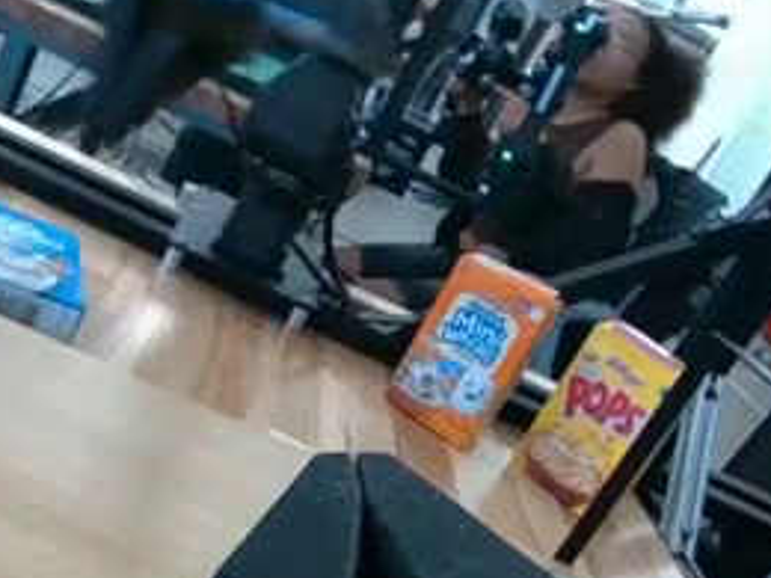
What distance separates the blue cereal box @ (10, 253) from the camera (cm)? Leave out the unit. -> 51.2
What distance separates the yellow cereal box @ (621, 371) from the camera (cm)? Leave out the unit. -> 66.7
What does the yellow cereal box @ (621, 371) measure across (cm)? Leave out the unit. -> 6.3
